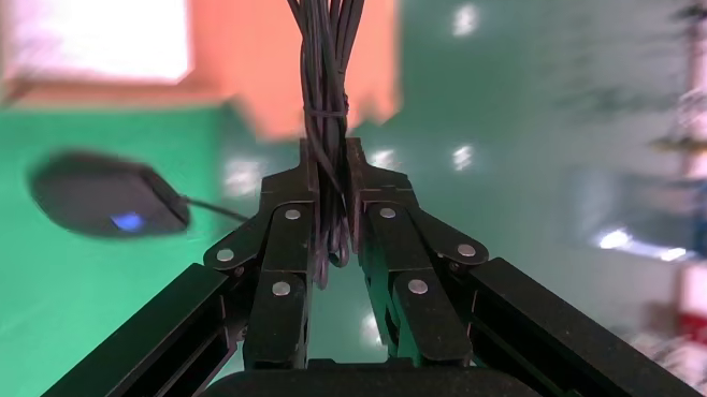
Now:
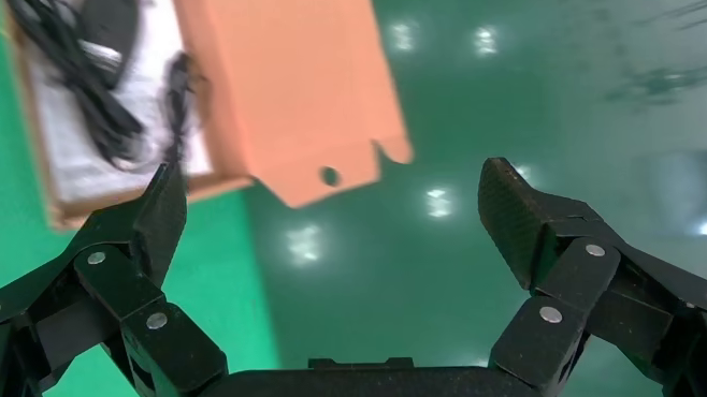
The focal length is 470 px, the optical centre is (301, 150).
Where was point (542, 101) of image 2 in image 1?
[506, 93]
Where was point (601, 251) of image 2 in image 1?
on the gripper
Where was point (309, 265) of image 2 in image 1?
hidden
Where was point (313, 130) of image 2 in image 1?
hidden
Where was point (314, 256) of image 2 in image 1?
hidden
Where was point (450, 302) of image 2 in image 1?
hidden
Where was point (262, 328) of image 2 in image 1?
hidden
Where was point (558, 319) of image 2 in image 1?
on the gripper
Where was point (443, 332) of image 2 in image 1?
hidden
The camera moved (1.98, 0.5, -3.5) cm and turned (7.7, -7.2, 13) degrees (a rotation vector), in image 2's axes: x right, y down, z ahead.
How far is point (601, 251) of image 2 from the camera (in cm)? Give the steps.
In image 1: it moves with the camera, so can't triangulate
Depth by eye ≈ 9.7 cm
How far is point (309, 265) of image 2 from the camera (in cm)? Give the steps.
In image 1: hidden, so can't triangulate
Depth by eye ≈ 55.0 cm
